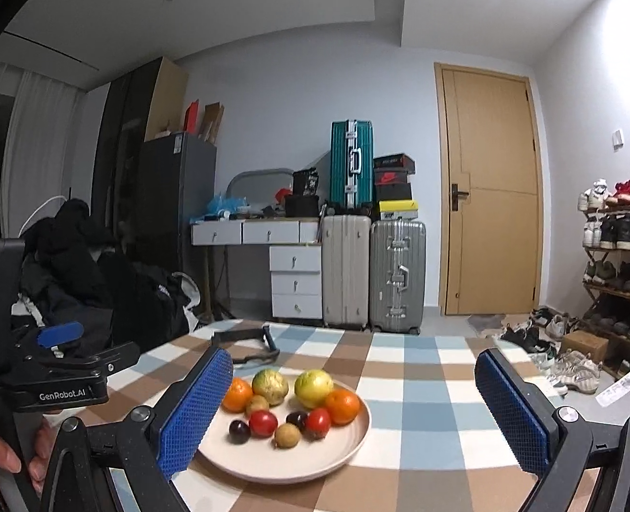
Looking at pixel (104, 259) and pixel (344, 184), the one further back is pixel (344, 184).
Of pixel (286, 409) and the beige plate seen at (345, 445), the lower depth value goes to the beige plate seen at (345, 445).
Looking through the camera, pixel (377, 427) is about 28.8cm away.
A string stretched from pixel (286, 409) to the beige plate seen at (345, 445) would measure 9.8cm.
